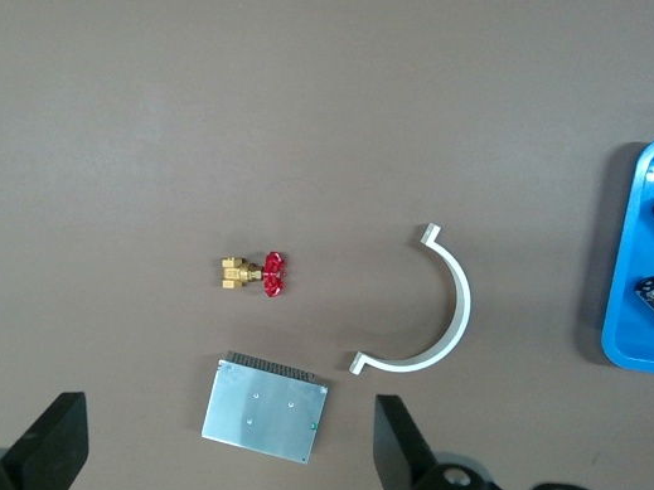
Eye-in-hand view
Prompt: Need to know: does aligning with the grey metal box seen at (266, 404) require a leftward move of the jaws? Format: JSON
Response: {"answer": false}

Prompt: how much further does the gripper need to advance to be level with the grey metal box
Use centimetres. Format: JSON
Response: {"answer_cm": 38.9}

